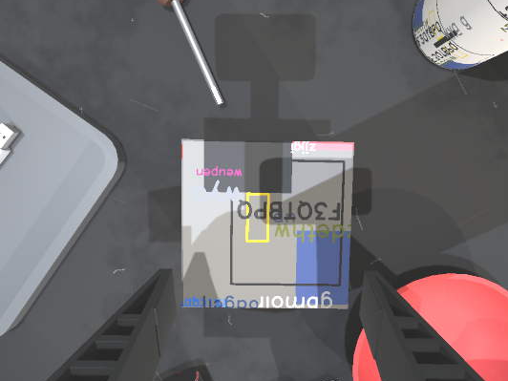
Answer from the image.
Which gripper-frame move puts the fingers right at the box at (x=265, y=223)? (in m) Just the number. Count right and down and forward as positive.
-0.001, -0.006, +0.040
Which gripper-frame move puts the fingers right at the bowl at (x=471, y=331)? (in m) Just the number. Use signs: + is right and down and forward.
+0.127, +0.091, +0.086
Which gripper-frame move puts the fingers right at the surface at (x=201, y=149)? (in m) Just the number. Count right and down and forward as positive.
-0.028, -0.036, +0.048
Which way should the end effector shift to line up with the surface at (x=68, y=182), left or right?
left
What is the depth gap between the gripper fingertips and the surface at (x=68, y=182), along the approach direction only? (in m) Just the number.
0.108
